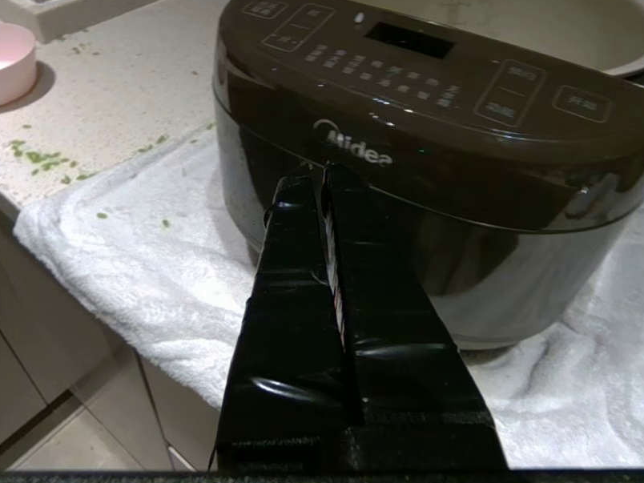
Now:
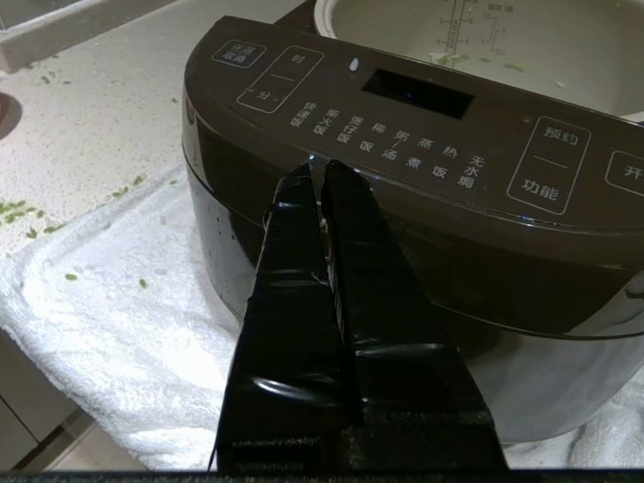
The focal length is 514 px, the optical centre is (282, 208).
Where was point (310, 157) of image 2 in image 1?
[320, 83]
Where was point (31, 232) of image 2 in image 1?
[65, 179]
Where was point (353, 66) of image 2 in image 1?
[359, 18]
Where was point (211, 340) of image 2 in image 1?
[226, 269]
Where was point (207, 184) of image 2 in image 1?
[231, 111]
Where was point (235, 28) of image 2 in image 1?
out of view
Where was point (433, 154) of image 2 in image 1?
[419, 83]
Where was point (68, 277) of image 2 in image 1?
[99, 216]
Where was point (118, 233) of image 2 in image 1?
[144, 182]
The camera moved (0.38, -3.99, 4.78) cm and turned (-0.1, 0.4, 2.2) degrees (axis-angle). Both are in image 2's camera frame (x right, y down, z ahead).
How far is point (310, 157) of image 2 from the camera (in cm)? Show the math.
Match in image 1: (320, 83)
Lens distortion: small
Corrected for the turn = (320, 83) rotated by (0.1, -0.4, -2.2) degrees = (312, 81)
Parallax in y = 81 - 157 = -76 px
Pixels from centre = 81 - 208 = -127 px
Depth = (focal length * move down - pixels from centre * move ahead) / parallax = (514 * (-3.99) - (-127) * 4.78) / (-76) = (-2050.86 - (-607.06)) / (-76) = -1443.8 / (-76) = 19.0 cm
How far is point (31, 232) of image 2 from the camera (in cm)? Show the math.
Match in image 1: (65, 179)
Lens distortion: small
Corrected for the turn = (65, 179) rotated by (0.1, -0.4, -2.2) degrees = (60, 186)
Parallax in y = 186 - 232 = -46 px
Pixels from centre = 186 - 208 = -22 px
Depth = (focal length * move down - pixels from centre * move ahead) / parallax = (514 * (-3.99) - (-22) * 4.78) / (-46) = (-2050.86 - (-105.16)) / (-46) = -1945.7 / (-46) = 42.3 cm
